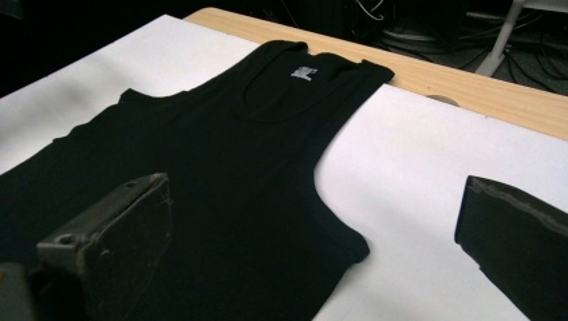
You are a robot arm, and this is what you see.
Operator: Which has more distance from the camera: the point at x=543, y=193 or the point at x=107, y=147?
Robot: point at x=107, y=147
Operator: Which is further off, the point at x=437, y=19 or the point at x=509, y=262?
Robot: point at x=437, y=19
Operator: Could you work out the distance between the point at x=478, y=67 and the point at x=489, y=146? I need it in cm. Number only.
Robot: 135.9
